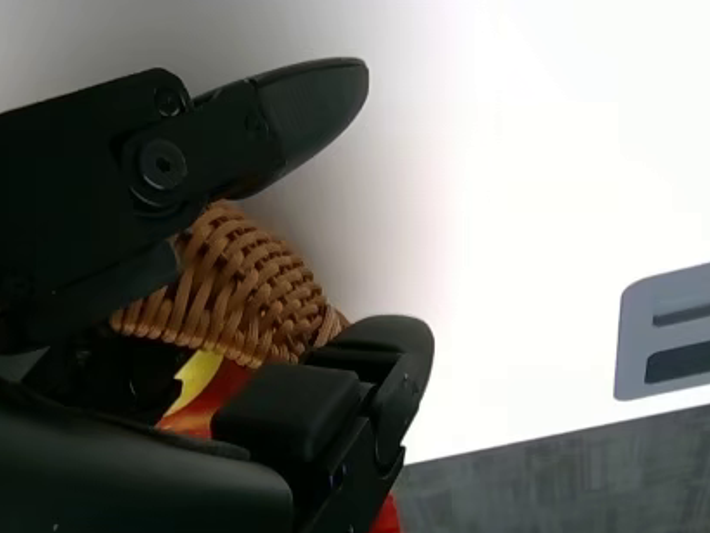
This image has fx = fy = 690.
Looking at this photo, would you say the surface at (x=539, y=506) is nearer to the camera than the surface at (x=85, y=47)? no
Does the surface at (x=265, y=56) lie farther from the camera than the surface at (x=286, y=147)? yes
Is the surface at (x=206, y=139) farther from the camera than the surface at (x=532, y=341), or is it the other way around? the surface at (x=532, y=341)
Tell me how far into the scene the surface at (x=399, y=310) sits, measured from the camera. A rough figure will do. approximately 30 cm
Length of the straight line joining the surface at (x=539, y=506) and the surface at (x=265, y=56)? A rough figure will do. approximately 164 cm
In the actual world, the surface at (x=399, y=310) is how far from the surface at (x=85, y=47)? A rough figure will do. approximately 17 cm
